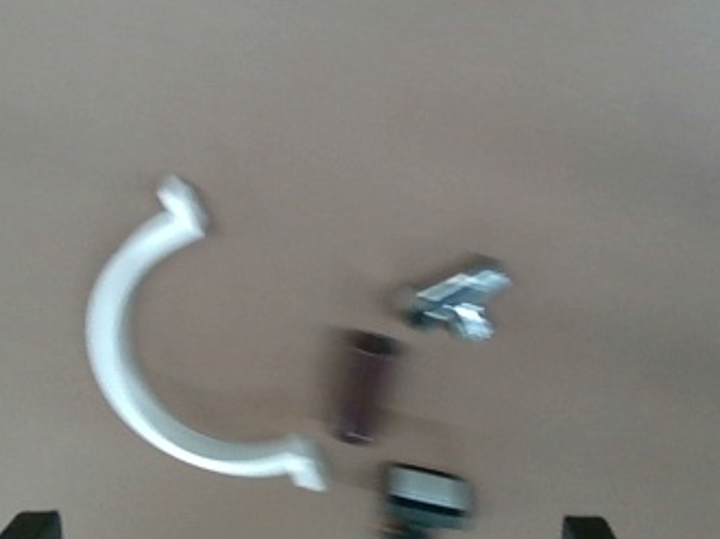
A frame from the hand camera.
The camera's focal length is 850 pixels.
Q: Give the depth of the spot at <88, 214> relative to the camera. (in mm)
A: About 487 mm
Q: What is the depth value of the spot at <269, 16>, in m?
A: About 0.447 m
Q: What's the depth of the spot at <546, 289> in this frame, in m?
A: About 0.492 m
